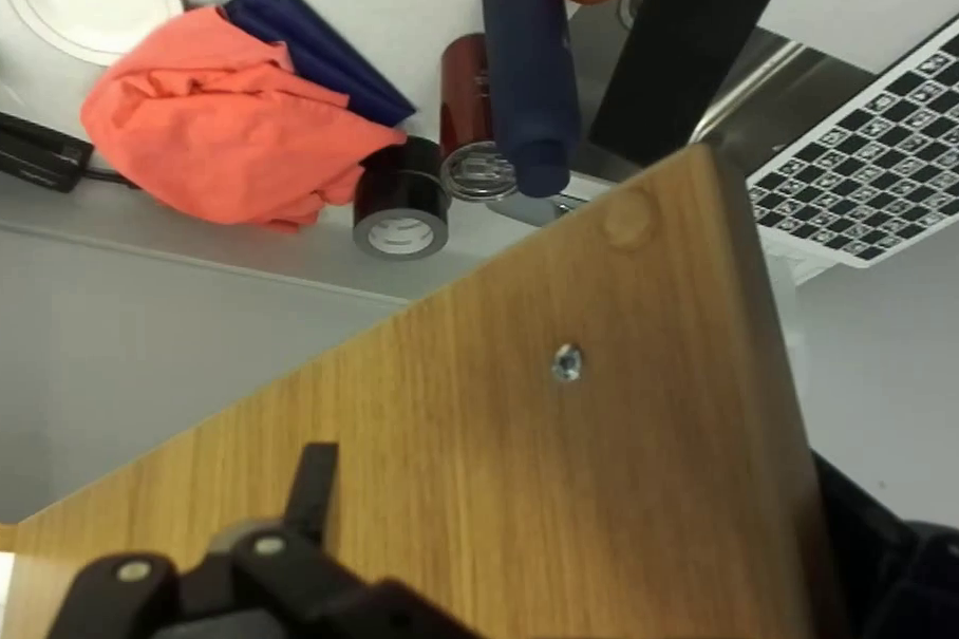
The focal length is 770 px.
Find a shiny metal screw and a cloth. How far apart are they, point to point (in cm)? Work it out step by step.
Shiny metal screw: at (565, 367), depth ≈ 16.2 cm
Cloth: at (237, 139), depth ≈ 84.3 cm
Gap across the image ≈ 32.5 cm
Depth gap = 84.3 − 16.2 = 68.1 cm
Straight-line distance = √(gap across the image² + depth gap²) = √(32.5² + 68.1²) = 75.5 cm
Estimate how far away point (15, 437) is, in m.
0.810
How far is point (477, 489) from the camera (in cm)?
17.4
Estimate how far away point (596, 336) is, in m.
0.158
